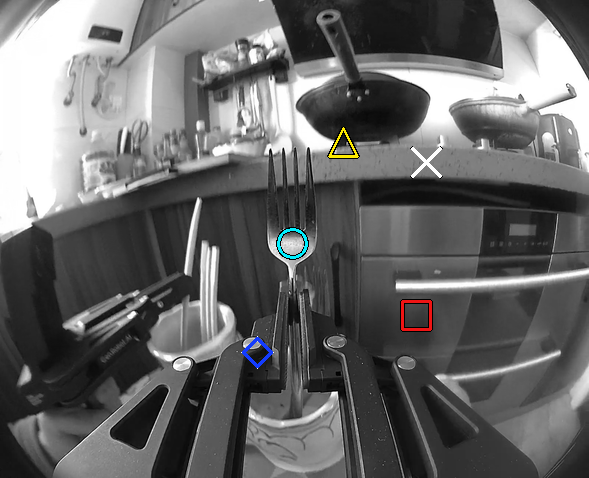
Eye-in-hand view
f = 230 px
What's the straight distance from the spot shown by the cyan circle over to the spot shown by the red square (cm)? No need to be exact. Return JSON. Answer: {"value_cm": 30}
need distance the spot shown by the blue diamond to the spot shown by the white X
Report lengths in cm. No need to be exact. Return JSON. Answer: {"value_cm": 28}
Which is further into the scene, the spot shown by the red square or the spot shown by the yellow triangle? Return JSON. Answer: {"value": "spot shown by the yellow triangle"}
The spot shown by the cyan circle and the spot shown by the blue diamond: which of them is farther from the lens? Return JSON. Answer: {"value": "spot shown by the cyan circle"}
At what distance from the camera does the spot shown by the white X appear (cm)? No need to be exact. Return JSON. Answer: {"value_cm": 24}
